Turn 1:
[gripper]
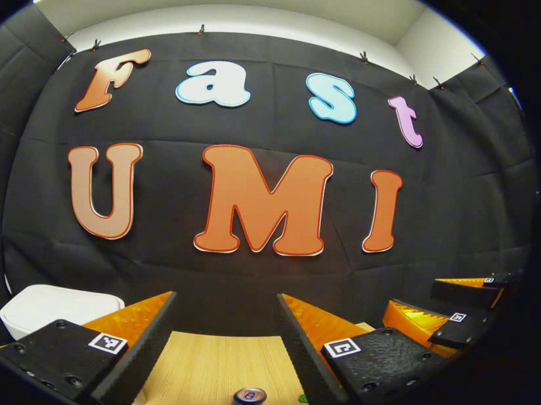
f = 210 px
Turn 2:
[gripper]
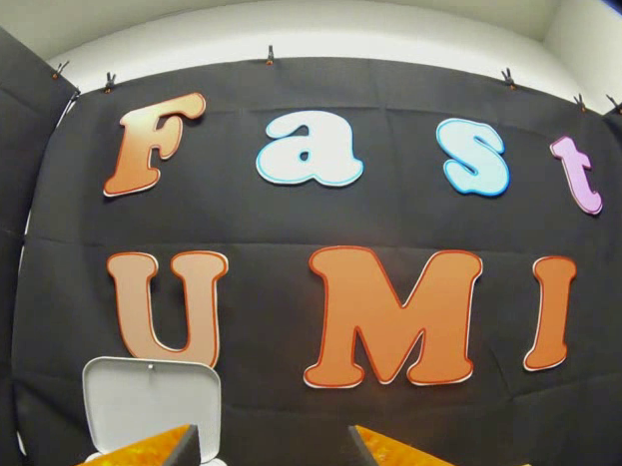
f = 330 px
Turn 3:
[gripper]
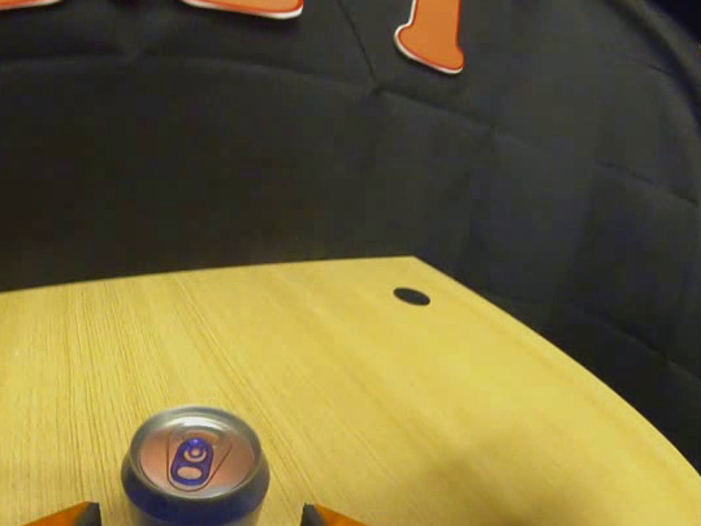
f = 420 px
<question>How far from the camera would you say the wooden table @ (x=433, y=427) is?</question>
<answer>around 34.9 centimeters</answer>
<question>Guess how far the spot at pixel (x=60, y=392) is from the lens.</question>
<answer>around 26.9 centimeters</answer>
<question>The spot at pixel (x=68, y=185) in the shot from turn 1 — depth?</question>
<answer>around 47.0 centimeters</answer>
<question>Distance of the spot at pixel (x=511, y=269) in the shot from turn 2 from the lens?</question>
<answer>around 64.9 centimeters</answer>
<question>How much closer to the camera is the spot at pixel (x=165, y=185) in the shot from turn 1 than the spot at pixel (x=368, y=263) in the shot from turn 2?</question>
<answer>13.0 centimeters</answer>
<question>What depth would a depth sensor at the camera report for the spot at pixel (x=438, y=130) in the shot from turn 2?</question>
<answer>around 77.1 centimeters</answer>
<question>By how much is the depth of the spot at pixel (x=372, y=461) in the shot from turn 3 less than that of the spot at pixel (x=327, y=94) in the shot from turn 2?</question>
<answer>56.3 centimeters</answer>
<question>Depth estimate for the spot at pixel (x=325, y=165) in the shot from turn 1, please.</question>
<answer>around 61.7 centimeters</answer>
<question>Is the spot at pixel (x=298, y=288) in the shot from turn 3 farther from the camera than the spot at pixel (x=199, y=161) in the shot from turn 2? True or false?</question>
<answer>false</answer>
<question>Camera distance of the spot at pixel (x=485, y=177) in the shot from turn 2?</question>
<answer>around 72.6 centimeters</answer>
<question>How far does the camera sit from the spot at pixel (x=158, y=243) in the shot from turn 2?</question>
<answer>around 71.7 centimeters</answer>
